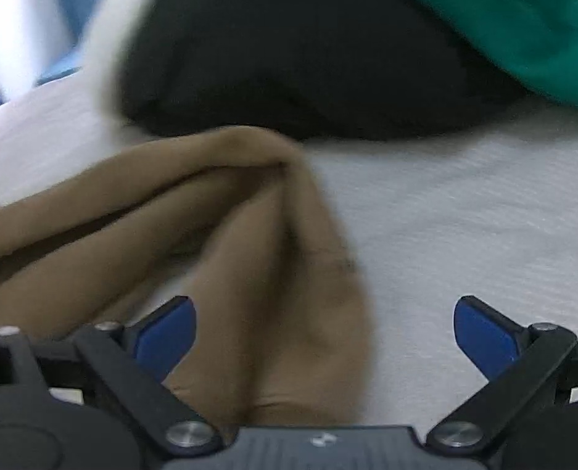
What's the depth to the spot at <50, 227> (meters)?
The depth is 0.27 m.
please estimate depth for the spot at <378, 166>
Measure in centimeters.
Depth: 31 cm.
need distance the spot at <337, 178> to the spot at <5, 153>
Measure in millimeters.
My estimate is 533 mm.
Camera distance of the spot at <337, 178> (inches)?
That's 12 in.
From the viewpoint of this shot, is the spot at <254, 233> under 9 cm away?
nope
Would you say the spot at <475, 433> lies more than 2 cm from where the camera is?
yep
